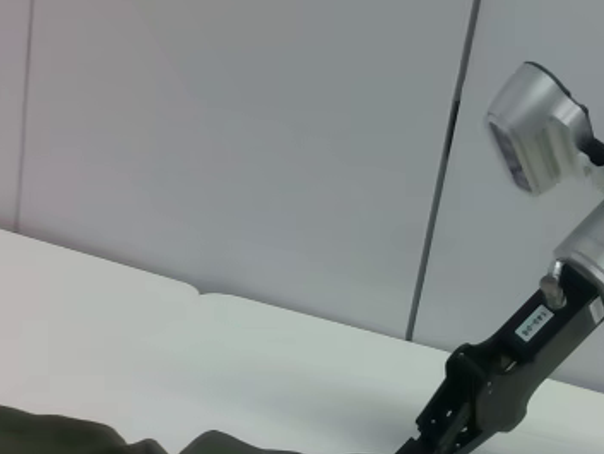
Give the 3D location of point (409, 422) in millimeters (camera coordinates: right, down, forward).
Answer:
(72, 131, 688)

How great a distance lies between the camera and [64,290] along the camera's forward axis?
832 mm

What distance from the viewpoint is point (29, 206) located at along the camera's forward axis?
94.5 cm

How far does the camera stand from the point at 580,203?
77.5 cm

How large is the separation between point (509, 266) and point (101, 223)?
0.358 m

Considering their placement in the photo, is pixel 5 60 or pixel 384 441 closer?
pixel 384 441

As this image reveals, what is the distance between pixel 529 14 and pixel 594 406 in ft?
0.957

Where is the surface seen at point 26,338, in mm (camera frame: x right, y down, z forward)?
(-191, 78, 730)

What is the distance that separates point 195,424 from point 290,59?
12.74 inches

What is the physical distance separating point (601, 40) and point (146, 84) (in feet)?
1.201

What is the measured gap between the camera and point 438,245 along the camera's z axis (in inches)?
32.26

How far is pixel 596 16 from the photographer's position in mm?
747

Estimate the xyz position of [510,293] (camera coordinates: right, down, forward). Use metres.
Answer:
(0.163, 0.052, 0.807)

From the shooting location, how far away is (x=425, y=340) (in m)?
0.838

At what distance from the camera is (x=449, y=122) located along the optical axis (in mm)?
798

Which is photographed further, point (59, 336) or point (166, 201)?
point (166, 201)

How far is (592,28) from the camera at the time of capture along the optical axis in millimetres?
750

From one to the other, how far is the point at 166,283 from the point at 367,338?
7.14 inches

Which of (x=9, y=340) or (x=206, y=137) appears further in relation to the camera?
(x=206, y=137)

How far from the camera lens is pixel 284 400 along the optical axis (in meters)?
0.696
